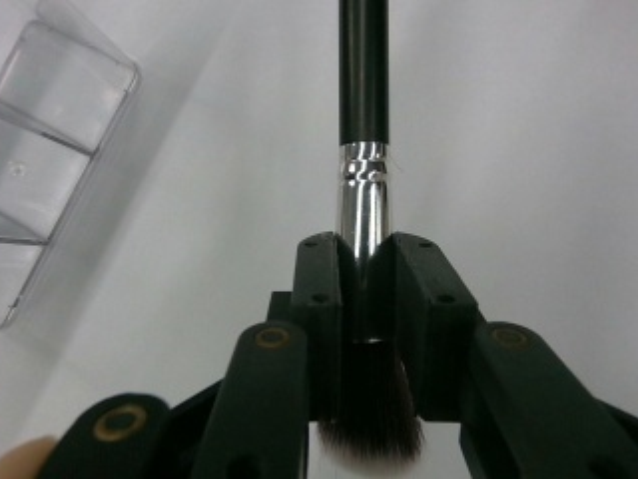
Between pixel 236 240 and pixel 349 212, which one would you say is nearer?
pixel 349 212

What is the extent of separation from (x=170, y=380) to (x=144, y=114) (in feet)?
0.363

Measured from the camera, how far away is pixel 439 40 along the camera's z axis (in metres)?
0.176

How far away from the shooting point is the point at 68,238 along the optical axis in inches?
7.22

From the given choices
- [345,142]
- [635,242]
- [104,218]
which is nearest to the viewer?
[345,142]

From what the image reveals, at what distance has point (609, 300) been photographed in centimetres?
16.2

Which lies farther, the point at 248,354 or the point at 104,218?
the point at 104,218

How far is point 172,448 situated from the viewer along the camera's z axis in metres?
0.059

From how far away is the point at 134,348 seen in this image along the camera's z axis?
177mm

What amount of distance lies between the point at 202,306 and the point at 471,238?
0.363 feet

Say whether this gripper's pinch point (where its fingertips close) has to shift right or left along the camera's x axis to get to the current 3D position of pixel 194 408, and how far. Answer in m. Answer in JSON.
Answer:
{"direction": "left", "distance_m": 0.031}

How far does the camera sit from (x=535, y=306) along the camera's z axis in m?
0.164

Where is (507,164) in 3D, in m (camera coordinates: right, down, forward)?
(0.075, -0.030, 0.169)

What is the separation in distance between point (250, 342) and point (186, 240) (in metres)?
0.120

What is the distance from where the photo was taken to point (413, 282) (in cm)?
7.9

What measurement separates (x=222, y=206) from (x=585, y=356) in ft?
0.502

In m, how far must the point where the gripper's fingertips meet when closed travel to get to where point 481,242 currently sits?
0.075

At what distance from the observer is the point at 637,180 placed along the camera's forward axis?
0.164 meters

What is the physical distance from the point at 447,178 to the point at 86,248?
0.496 feet

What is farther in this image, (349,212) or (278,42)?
(278,42)

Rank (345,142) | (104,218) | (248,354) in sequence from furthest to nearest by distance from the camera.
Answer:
(104,218), (345,142), (248,354)

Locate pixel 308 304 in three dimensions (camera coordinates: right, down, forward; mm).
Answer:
(-2, 11, 72)

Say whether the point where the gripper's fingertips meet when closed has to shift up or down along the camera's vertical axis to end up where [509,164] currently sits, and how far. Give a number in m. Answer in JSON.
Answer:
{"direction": "up", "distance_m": 0.037}

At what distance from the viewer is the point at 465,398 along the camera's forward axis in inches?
2.82

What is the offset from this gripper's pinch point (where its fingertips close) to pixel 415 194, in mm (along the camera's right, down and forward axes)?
(26, -25, 58)

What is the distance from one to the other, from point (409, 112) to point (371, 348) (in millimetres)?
115

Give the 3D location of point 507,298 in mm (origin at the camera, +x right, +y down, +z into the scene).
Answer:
(73, 23, 165)
